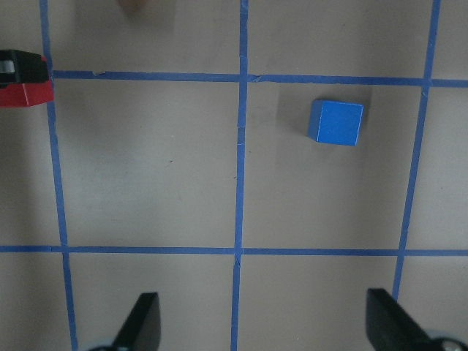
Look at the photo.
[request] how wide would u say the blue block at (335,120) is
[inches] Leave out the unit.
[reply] 2.4
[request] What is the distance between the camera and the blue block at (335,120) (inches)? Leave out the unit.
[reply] 15.8
